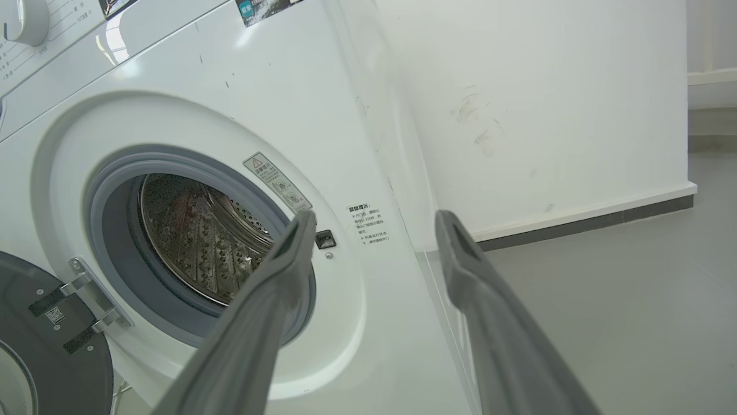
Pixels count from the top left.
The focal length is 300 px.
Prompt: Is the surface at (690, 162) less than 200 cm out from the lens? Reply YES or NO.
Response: YES

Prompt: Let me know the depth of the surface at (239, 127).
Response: Roughly 30.4 cm

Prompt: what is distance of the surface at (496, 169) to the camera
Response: Roughly 88.4 cm

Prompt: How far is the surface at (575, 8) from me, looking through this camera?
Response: Roughly 68.0 cm

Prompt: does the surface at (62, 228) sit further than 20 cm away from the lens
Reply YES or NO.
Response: YES

